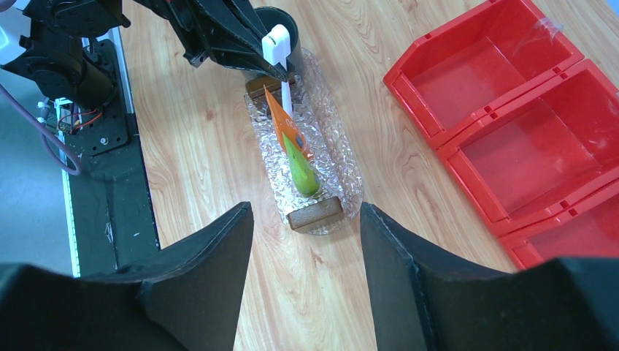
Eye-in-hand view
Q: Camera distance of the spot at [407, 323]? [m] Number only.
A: 0.077
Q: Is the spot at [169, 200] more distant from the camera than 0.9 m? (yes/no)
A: no
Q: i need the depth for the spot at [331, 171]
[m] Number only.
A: 0.359
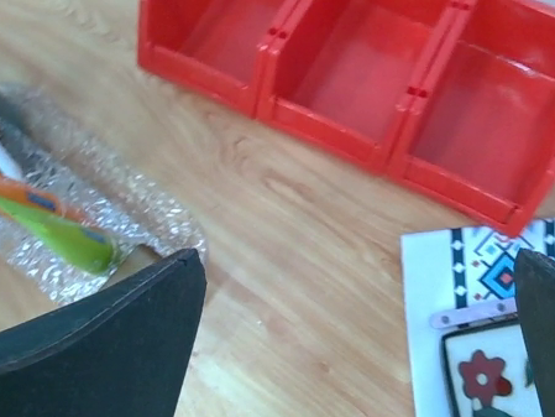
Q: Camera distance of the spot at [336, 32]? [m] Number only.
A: 0.508
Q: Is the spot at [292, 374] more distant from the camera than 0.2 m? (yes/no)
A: yes
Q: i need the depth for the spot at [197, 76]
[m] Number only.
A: 0.470
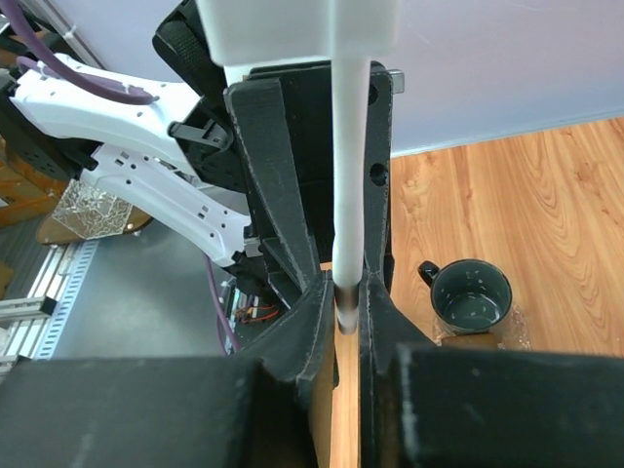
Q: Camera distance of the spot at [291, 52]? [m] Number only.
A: 0.095
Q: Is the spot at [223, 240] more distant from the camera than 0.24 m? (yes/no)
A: yes
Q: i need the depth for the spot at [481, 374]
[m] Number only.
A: 0.038
